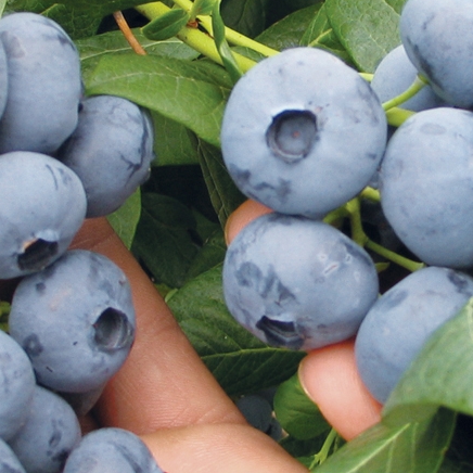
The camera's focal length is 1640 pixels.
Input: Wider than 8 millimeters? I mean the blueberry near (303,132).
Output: Yes.
